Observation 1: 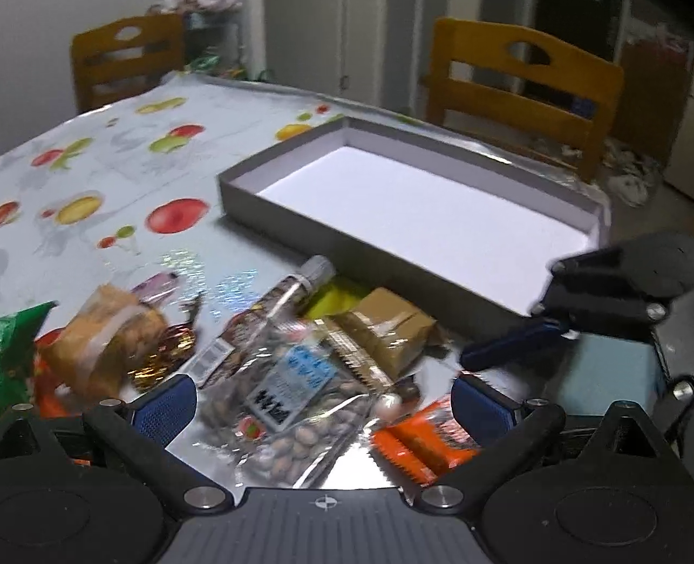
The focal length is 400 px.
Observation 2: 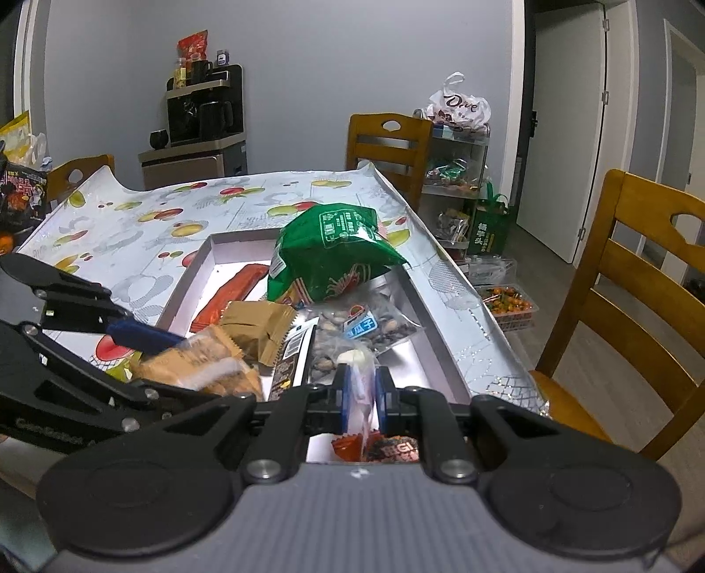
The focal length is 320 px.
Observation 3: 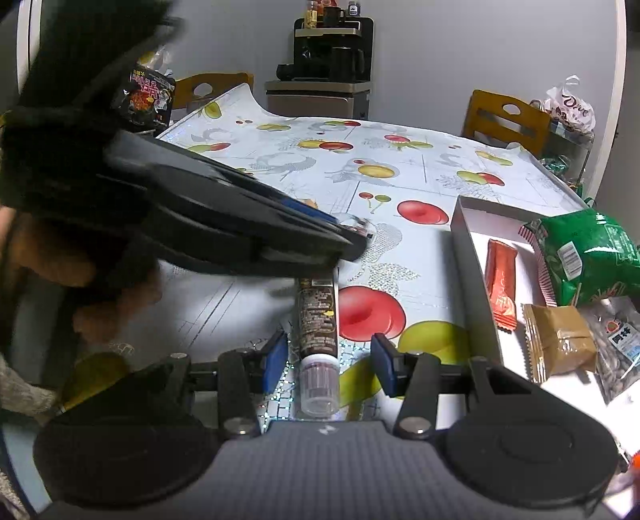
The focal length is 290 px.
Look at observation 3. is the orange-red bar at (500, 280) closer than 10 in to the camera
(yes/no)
Yes.

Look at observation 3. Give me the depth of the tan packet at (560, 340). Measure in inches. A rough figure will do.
6

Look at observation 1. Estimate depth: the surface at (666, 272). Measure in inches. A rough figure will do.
5

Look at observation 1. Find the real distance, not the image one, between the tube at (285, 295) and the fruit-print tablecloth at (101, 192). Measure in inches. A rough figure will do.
11

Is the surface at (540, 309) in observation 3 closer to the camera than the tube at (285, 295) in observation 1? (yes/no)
Yes.

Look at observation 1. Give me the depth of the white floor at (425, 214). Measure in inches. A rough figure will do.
14

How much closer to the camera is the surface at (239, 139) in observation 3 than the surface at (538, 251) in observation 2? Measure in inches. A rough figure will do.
69

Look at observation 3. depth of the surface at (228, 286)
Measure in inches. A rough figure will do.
9

